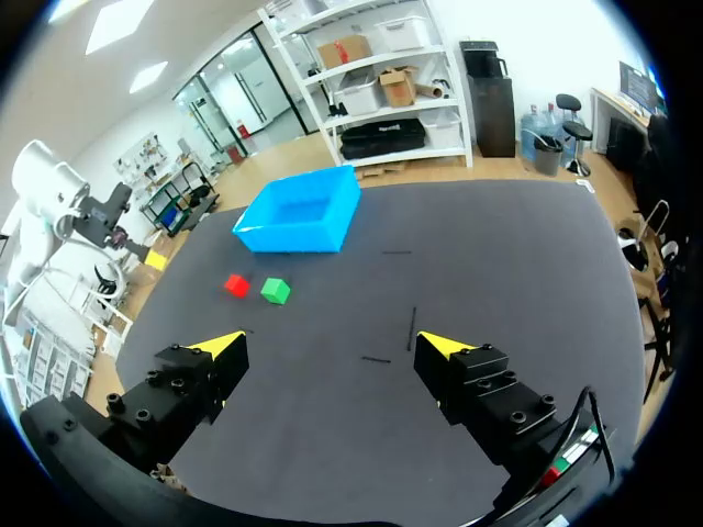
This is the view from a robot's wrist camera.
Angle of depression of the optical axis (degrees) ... 47°
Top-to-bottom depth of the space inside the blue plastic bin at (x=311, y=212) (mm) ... 71 mm
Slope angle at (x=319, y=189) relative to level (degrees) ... 85°
